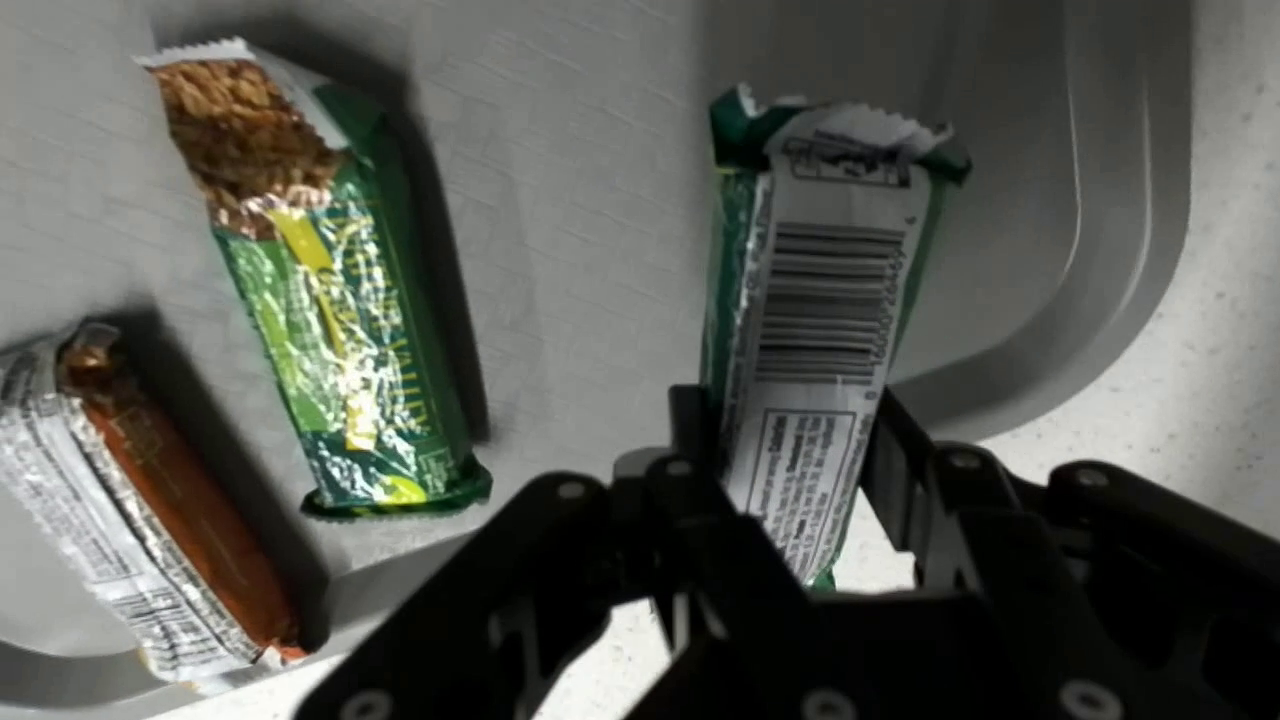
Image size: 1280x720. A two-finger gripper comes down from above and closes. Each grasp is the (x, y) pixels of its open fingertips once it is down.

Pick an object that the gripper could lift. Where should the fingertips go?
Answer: [[227, 311], [477, 285]]

